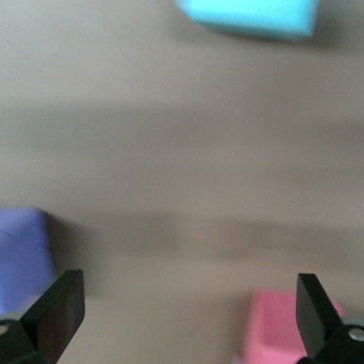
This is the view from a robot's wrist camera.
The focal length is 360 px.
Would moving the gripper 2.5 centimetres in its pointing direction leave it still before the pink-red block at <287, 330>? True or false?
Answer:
True.
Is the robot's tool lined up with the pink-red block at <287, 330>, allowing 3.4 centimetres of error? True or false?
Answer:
False.
